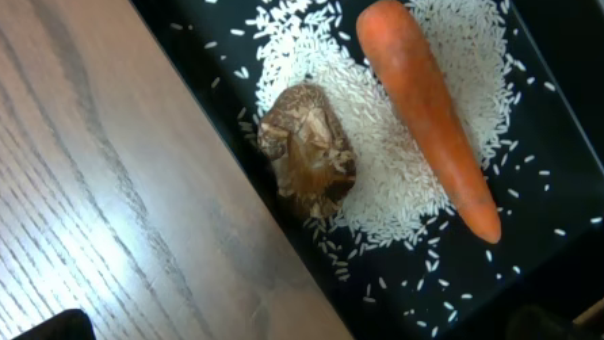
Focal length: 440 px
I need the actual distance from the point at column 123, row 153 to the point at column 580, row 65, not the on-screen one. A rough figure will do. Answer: approx 24 cm
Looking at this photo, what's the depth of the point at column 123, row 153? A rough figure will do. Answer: Depth: 22 cm.
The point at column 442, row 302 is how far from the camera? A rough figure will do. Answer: It's 25 cm away.
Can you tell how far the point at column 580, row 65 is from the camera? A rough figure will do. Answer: 23 cm, roughly.
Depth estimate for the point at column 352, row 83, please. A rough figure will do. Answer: Its depth is about 23 cm.
